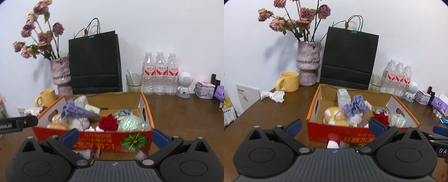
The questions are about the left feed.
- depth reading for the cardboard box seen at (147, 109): 28.7 centimeters
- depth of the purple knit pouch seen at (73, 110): 28.7 centimeters
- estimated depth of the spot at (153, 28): 49.3 centimeters
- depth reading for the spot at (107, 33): 45.4 centimeters
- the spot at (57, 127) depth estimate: 26.5 centimeters
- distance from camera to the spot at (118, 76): 50.2 centimeters
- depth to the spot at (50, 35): 43.7 centimeters
